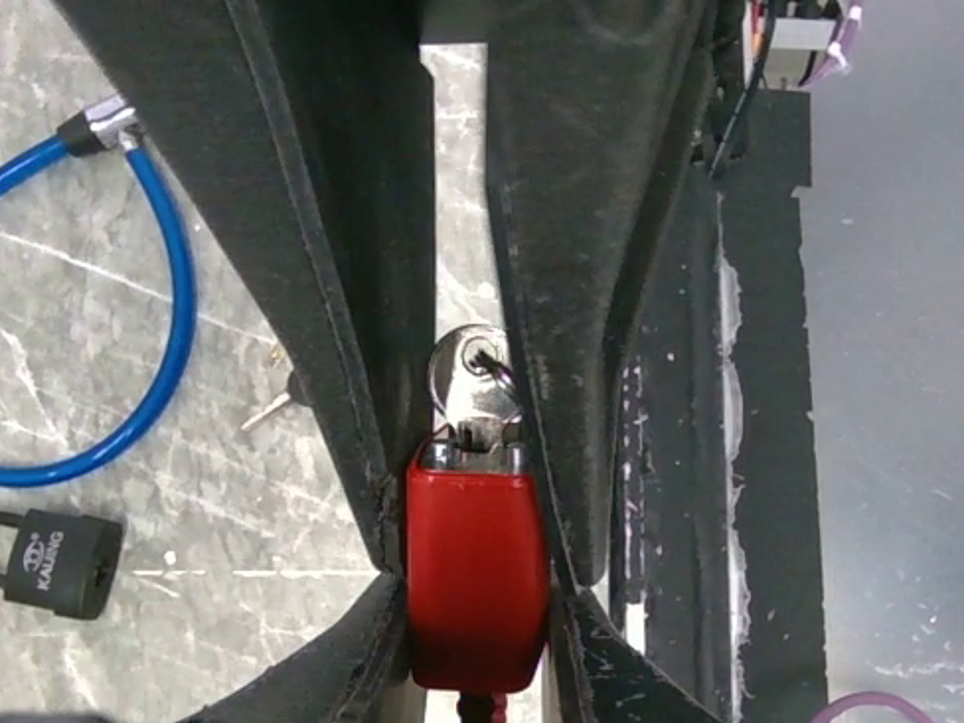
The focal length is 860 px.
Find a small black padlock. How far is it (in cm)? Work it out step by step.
Pixel: (62, 562)
Edges: (23, 602), (45, 512)
Apparent span = √((45 − 23)² + (602 − 512)²) = 93 px
Actual span ≈ 5.0 cm
Distance = focal length × actual span ÷ apparent span = 860 × 5.0 ÷ 93 = 46.2 cm
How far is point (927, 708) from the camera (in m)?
0.496
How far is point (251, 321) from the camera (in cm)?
51.5
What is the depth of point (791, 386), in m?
0.520
